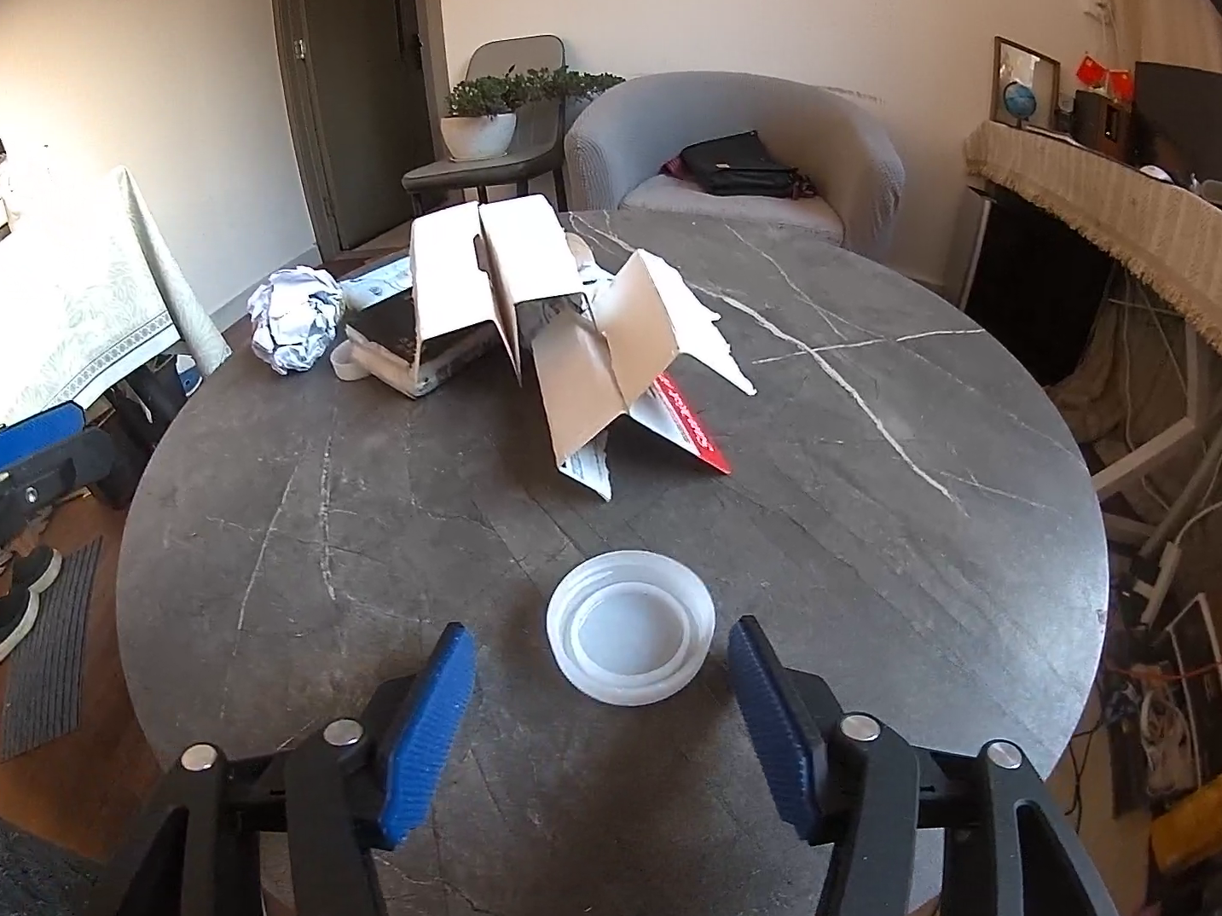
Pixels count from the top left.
(1) Moving the white plastic lid and the crumpled paper ball only sideways so that one eclipses the other as seen from the camera, which gets eclipsed, the crumpled paper ball or the white plastic lid?
Solution: the crumpled paper ball
(2) Cropping steadily from the left border, which object starts losing pixels first: the white plastic lid or the crumpled paper ball?
Solution: the crumpled paper ball
(3) If a robot misplaced the white plastic lid onto the crumpled paper ball's location, which direction in the image fixes it, left or right?
Solution: right
(4) A list sorted from nearest to farthest from the camera puts the white plastic lid before the crumpled paper ball. Is that order correct or wrong?
Solution: correct
